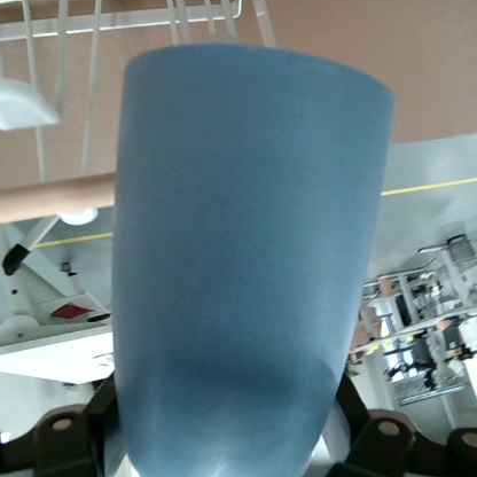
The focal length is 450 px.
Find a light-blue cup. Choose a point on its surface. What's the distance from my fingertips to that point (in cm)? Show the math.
Where the fingertips would meet: at (232, 375), depth: about 16.4 cm
Light-blue cup: at (250, 169), depth: about 9.9 cm
Forward = object depth - fingertip depth = 9.9 - 16.4 = -6.5 cm
Right of the fingertips: about 0.8 cm
Down from the fingertips: about -7.1 cm
Distance = sqrt(forward^2 + right^2 + down^2) = sqrt((-6.5)^2 + 0.8^2 + (-7.1)^2) = 9.7 cm
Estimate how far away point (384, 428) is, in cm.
10.9
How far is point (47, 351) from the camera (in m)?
1.51
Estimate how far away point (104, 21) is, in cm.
30.5
